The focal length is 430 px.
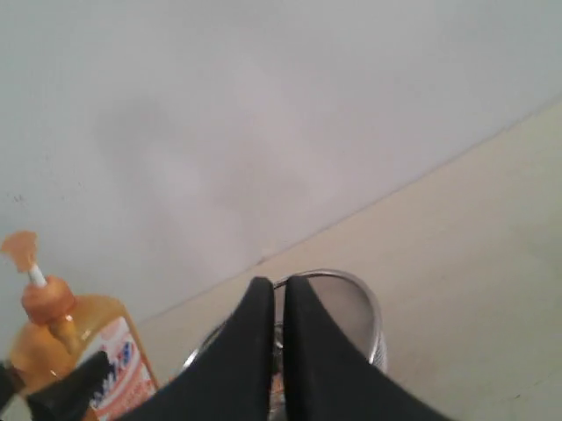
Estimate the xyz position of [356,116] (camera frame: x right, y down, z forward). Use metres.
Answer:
(0.117, -0.114, 0.654)

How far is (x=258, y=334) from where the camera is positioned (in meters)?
0.085

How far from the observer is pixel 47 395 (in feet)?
1.033

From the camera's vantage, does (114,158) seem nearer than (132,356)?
No

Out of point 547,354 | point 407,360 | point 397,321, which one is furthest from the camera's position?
point 397,321

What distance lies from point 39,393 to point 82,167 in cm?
44.2

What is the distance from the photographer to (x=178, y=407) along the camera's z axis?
2.38 inches

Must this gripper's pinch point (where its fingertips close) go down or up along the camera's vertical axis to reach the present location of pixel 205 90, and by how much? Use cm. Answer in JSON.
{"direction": "up", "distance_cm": 18.1}

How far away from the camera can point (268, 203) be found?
2.321 ft

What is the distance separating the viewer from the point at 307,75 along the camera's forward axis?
633 millimetres

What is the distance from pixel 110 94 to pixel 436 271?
0.514 meters

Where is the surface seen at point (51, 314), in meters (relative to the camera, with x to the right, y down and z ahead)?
(-0.184, 0.100, 0.352)

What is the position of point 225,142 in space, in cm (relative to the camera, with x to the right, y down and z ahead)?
(-8.4, -7.6, 67.1)

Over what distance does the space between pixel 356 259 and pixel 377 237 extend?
4.7cm

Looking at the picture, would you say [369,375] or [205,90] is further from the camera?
[205,90]

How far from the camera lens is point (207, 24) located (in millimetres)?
608

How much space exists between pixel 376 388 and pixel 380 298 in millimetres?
456

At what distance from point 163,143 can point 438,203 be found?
418 mm

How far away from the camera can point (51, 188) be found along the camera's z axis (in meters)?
0.705

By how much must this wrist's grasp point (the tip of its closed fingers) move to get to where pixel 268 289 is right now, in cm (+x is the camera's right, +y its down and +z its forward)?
(-0.2, -0.8, -1.4)

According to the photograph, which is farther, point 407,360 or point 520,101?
point 520,101

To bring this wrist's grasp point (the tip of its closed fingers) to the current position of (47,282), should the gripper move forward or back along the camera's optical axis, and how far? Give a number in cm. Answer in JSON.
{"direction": "forward", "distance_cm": 23.5}

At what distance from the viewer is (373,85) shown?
637 millimetres

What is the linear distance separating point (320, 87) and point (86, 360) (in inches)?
18.14

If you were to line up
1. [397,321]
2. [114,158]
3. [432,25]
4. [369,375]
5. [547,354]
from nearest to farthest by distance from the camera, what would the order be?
[369,375], [547,354], [397,321], [432,25], [114,158]

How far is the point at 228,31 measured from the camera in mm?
611

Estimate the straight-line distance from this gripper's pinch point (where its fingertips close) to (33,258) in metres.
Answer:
0.293
